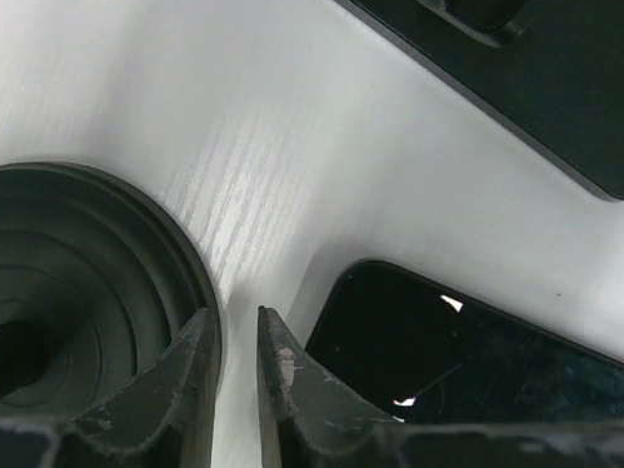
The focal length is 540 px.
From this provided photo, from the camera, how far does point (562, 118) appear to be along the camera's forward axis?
15.1 cm

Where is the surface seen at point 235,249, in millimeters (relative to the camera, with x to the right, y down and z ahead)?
(-24, 5, 163)

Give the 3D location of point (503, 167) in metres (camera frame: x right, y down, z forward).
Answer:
(0.053, -0.018, 0.159)

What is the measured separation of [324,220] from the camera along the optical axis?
0.162m

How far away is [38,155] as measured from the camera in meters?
0.163

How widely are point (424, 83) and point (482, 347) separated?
0.076 m

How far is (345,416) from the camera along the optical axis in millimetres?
79

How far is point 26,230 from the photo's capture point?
0.150 metres

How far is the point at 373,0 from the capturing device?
14.9cm

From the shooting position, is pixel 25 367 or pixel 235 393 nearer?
pixel 25 367

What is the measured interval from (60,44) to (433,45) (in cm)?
11.0

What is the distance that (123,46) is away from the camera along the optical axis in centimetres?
16.0

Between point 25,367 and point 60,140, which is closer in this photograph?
point 25,367

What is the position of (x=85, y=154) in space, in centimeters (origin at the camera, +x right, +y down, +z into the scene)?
(-7.1, -2.5, 16.2)

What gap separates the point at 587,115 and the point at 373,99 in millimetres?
55

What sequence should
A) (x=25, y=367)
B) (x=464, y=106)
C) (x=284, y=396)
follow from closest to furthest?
1. (x=284, y=396)
2. (x=25, y=367)
3. (x=464, y=106)

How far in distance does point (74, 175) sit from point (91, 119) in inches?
0.85

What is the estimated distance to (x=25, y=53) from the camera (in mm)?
161

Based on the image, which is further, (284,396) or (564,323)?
(564,323)

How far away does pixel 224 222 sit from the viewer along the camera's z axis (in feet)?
0.533

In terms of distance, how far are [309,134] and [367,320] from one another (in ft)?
0.185

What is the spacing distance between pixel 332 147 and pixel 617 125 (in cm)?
7.3

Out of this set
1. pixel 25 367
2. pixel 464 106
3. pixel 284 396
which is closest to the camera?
pixel 284 396
